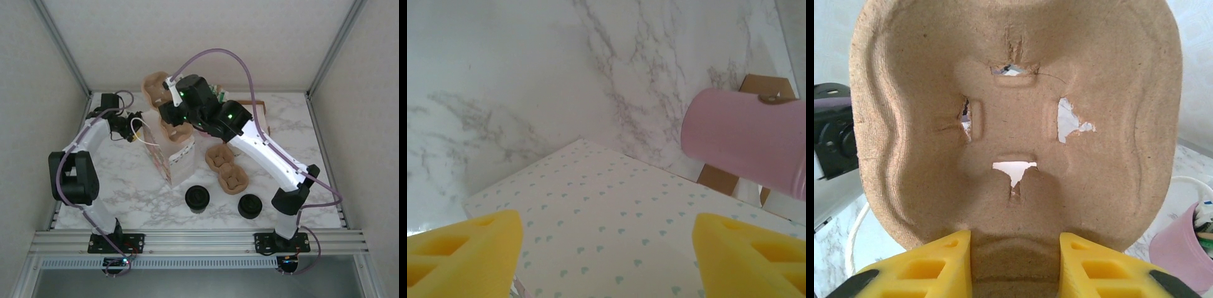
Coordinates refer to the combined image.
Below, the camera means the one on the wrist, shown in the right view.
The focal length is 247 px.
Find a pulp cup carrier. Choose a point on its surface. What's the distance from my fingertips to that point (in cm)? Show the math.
Where the fingertips would meet: at (1014, 243), depth: about 9.3 cm
Pulp cup carrier: at (1013, 124), depth: about 11.7 cm
Forward = object depth - fingertip depth = 11.7 - 9.3 = 2.4 cm
Right of the fingertips: about 0.0 cm
Down from the fingertips: about -4.8 cm
Distance = sqrt(forward^2 + right^2 + down^2) = sqrt(2.4^2 + 0.0^2 + (-4.8)^2) = 5.4 cm
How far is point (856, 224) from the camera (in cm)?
52.3
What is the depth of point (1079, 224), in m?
0.091
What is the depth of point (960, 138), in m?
0.113
